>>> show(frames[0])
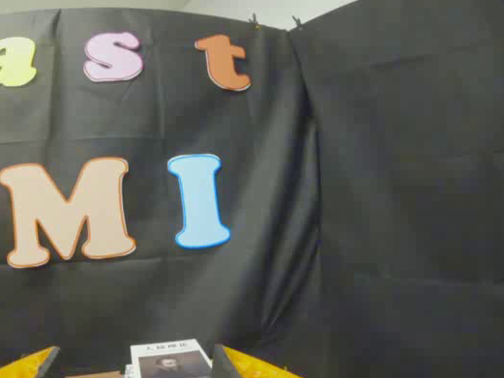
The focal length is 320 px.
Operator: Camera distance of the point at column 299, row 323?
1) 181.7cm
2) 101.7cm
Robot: 2
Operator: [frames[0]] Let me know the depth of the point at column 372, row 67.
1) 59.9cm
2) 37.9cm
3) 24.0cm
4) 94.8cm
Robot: 4
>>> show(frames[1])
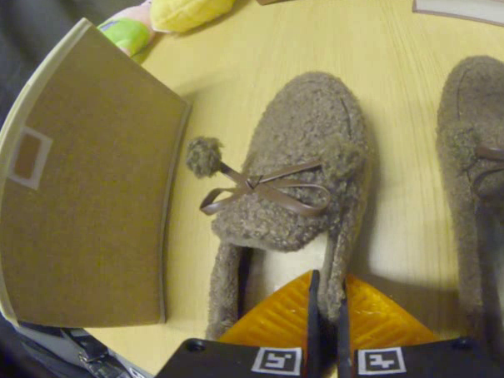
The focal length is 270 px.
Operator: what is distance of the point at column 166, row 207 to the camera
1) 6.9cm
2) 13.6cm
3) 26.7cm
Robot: 3
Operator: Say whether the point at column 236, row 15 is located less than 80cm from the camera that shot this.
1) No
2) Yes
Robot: 2
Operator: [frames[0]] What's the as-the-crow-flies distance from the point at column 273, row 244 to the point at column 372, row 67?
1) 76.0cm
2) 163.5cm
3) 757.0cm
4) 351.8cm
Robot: 1
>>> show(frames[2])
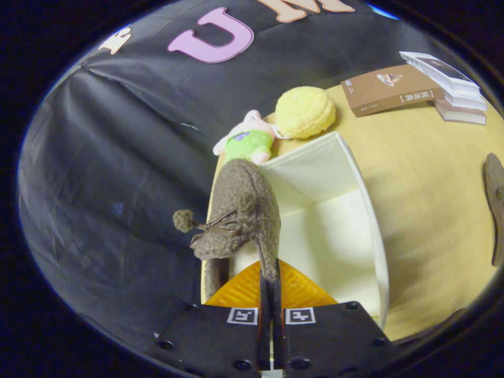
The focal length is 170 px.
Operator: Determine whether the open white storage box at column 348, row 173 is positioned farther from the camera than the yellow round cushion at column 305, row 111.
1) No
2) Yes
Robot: 1
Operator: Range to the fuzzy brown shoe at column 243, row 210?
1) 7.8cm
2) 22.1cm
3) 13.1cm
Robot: 3
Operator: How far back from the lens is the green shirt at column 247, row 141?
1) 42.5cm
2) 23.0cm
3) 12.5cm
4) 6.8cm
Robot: 1
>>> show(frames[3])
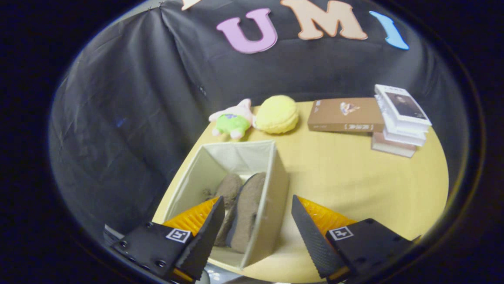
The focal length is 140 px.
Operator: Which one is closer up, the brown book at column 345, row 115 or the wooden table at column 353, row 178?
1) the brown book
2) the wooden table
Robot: 2
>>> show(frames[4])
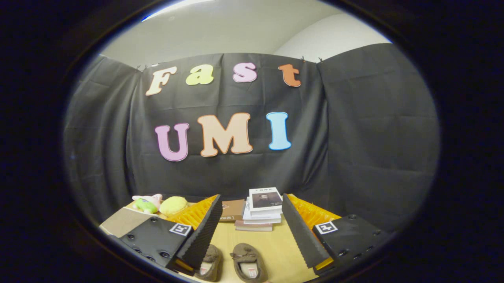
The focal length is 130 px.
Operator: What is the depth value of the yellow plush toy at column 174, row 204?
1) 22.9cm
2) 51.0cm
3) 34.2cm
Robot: 2
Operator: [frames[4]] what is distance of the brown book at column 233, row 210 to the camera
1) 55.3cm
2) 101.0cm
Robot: 1
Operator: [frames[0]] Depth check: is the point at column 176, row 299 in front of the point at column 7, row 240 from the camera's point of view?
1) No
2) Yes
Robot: 1
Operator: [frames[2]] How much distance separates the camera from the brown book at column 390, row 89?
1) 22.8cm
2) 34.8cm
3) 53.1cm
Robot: 1
